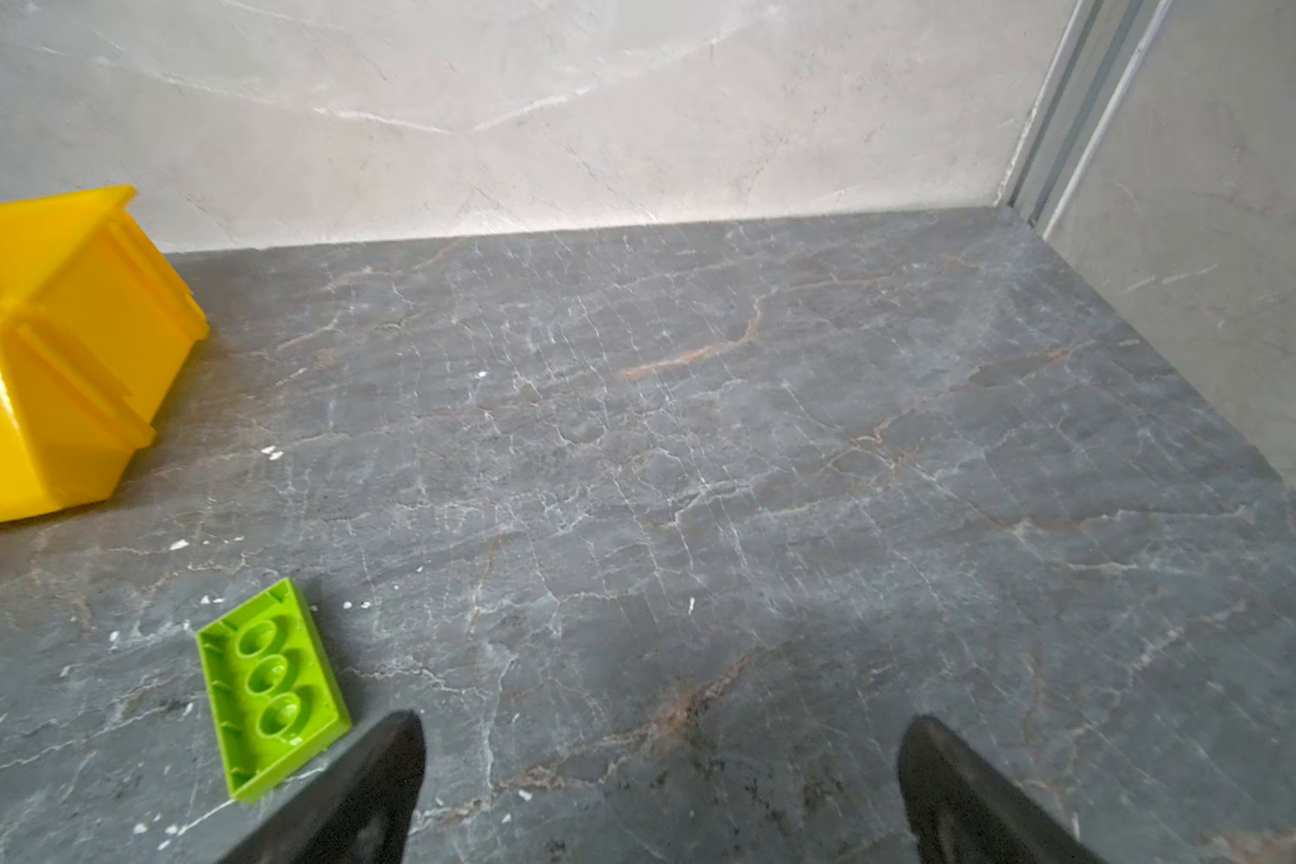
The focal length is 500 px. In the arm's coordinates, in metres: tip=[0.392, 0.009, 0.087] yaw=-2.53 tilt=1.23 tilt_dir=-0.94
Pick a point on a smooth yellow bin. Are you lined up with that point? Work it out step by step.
Smooth yellow bin: pixel (92, 326)
Going straight down, the gripper lands at: (668, 820)
Gap right in the image ≈ -0.275 m
Gap up in the image ≈ 0.182 m
Image right, in the arm's axes = (cos(yaw), sin(yaw)) = (cos(-2.53), sin(-2.53)) = (-0.819, -0.574)
Image up, in the arm's axes = (-sin(yaw), cos(yaw)) = (0.574, -0.819)
Move = gap right × image right + gap up × image up = -0.275 × (-0.819, -0.574) + 0.182 × (0.574, -0.819) = (0.330, 0.009) m
Target = tip + move = (0.392, 0.009) + (0.330, 0.009) = (0.722, 0.018) m
Length of the move = √(0.330² + 0.009²) = 0.330 m
Lined up (within 0.02 m)? 0.330 ≥ 0.02, so no
